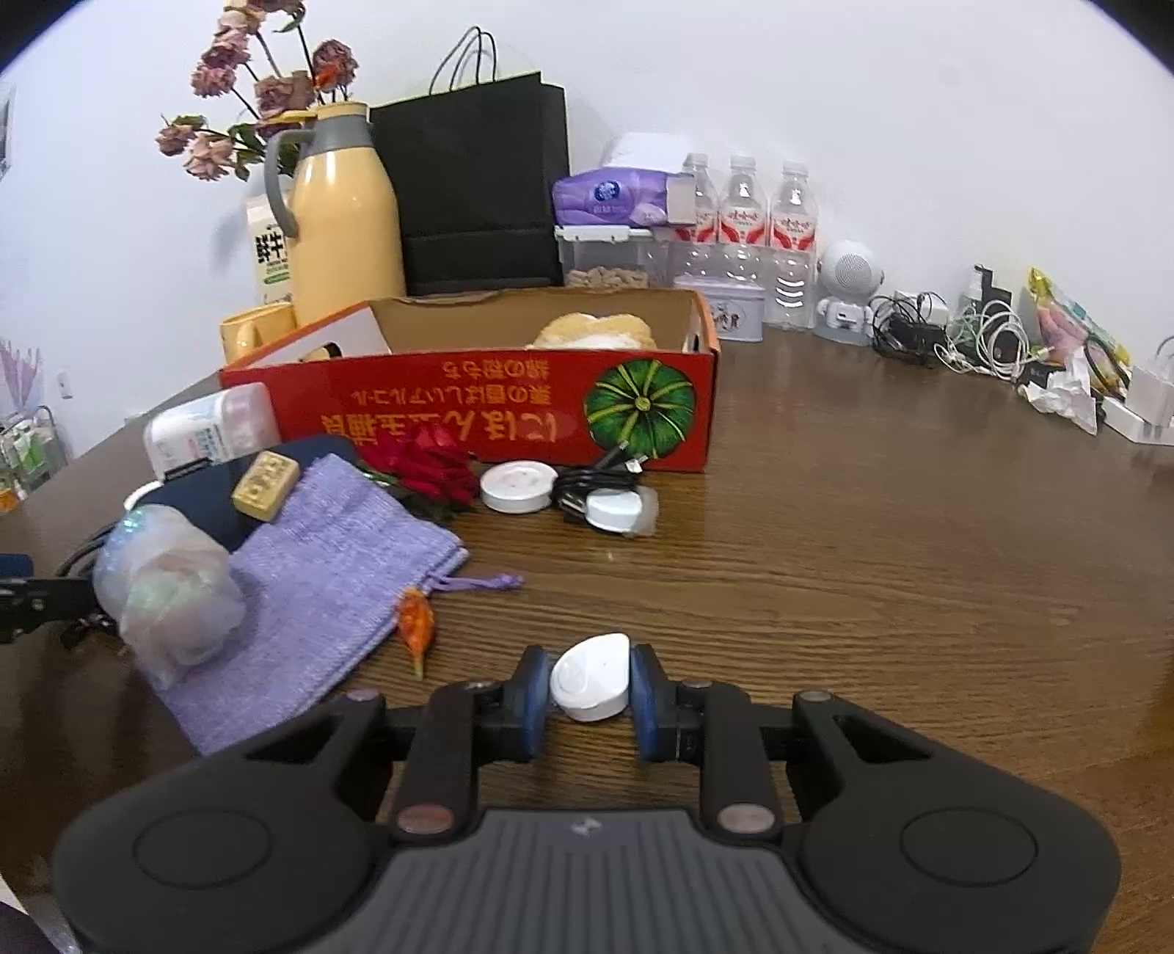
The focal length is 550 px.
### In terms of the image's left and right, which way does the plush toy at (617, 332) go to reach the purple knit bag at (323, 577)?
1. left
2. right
1. left

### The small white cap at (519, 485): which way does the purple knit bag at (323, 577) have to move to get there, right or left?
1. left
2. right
2. right

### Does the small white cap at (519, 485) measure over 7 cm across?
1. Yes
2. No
2. No

